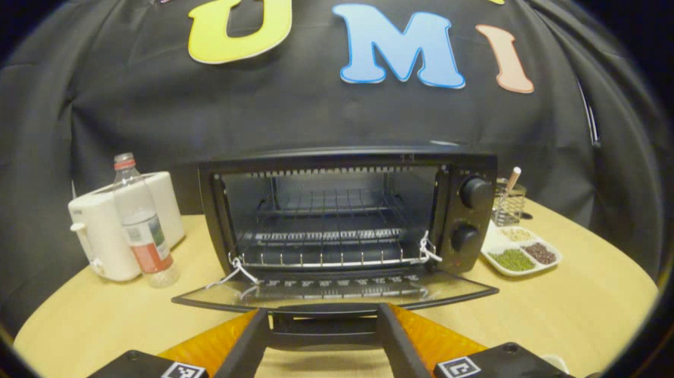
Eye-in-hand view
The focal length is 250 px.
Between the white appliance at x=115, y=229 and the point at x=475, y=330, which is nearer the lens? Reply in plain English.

From the camera's viewpoint, the closer of the point at x=475, y=330 and the white appliance at x=115, y=229 is the point at x=475, y=330.

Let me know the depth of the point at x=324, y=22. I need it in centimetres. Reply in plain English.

The z-distance from the camera to the point at x=324, y=22 is 51.6 centimetres.

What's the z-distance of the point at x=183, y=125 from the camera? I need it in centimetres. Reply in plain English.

The point at x=183, y=125 appears at a camera distance of 53.9 centimetres.

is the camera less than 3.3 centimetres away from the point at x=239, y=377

no

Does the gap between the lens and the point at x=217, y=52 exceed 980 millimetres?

no

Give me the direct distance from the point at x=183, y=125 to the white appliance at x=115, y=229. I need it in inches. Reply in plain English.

The direct distance between the point at x=183, y=125 and the white appliance at x=115, y=229 works out to 15.4 inches.

